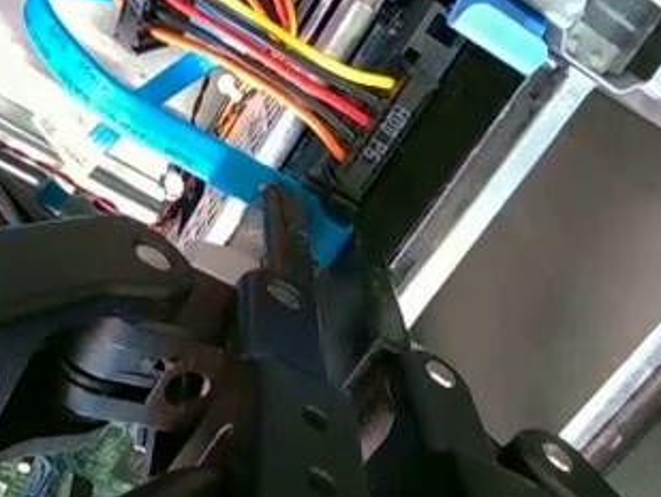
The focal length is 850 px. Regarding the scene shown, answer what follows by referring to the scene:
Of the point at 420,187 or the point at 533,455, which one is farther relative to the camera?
the point at 420,187

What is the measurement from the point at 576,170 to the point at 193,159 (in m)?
0.142

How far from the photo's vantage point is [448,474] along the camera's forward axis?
0.102m

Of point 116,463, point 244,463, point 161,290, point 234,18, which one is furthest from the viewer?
point 116,463

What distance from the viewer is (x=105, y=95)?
0.155 meters

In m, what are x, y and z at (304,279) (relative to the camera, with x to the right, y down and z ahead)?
(-0.004, 0.005, 0.128)

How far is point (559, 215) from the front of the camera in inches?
10.27

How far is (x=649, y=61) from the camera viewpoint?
6.09 inches

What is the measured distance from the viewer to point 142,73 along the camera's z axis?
11.56 inches

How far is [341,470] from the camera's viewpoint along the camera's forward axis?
0.088 meters

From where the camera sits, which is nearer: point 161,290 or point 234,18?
point 161,290

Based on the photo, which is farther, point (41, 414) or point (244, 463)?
point (41, 414)

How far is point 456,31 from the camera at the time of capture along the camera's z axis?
0.152m

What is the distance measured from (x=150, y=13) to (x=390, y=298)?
6.5 centimetres

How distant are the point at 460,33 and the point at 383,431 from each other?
0.235ft

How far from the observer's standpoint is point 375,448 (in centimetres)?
12.0

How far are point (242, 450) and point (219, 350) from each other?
0.030 meters

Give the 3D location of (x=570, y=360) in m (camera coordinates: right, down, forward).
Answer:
(0.061, 0.029, 0.221)

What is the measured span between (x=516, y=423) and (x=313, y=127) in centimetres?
11.5

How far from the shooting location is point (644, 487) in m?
0.169

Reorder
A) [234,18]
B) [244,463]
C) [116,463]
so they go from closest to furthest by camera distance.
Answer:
[244,463] → [234,18] → [116,463]

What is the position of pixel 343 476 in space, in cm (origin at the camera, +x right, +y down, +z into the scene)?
(0.1, 2.4, 8.8)

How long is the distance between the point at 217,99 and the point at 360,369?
0.145 m
